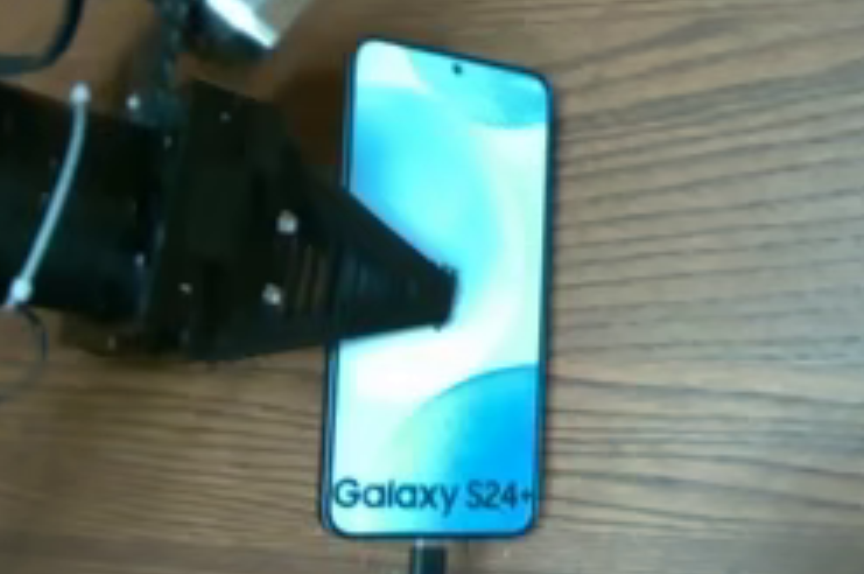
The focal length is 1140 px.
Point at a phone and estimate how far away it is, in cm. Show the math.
Position in the image: (449, 113)
Opposite edges: (428, 537), (452, 54)
Size in the image = sqrt((452 - 428)**2 + (537 - 54)**2) = 484 px
Physical size ~ 16.6 cm
Distance from the camera = focal length * physical size / size in the image = 1140 * 16.6 / 484 = 39.1 cm
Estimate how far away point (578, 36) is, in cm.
40.7
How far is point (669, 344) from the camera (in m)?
0.385
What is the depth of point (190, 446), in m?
0.434
